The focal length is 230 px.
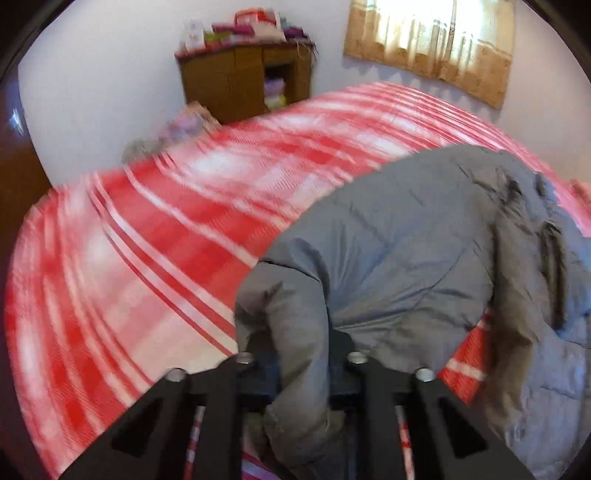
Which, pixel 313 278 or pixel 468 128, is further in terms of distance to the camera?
pixel 468 128

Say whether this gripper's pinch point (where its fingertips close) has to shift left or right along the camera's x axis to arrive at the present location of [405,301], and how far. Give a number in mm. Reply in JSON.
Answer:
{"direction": "right", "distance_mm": 66}

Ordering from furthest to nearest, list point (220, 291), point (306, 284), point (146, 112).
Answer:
point (146, 112), point (220, 291), point (306, 284)

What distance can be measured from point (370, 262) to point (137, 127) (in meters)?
1.88

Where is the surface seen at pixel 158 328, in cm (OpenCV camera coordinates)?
(-8.5, 4.7, 11.6)

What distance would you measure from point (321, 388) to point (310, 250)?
7.8 centimetres

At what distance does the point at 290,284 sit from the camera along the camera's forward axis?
0.10m

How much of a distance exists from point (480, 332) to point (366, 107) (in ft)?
1.64

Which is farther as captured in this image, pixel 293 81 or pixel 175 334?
pixel 293 81

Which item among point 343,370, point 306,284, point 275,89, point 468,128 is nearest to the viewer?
point 343,370

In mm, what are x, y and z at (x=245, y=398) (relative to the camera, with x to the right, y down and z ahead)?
(-17, 48, 63)

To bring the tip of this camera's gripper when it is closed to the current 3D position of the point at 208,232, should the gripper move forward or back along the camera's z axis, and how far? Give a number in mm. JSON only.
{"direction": "forward", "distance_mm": 38}

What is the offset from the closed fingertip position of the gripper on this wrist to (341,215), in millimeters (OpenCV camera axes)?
(32, -61, 25)

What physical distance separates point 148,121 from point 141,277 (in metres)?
1.82

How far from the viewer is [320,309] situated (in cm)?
9.8

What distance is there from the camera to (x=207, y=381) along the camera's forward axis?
0.07 meters

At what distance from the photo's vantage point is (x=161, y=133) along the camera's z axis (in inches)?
53.18

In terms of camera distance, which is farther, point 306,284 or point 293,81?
point 293,81

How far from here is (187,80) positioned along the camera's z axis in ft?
4.08

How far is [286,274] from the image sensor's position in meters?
0.11

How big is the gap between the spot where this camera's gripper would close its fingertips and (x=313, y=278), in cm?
2.8

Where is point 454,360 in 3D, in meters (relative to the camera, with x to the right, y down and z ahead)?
(0.102, 0.069, 0.107)

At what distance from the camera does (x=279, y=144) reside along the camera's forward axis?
264 millimetres

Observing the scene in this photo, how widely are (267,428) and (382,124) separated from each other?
44.9 centimetres

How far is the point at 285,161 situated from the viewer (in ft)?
0.78

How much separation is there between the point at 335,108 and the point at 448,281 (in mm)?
409

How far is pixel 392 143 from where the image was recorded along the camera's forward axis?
293 mm
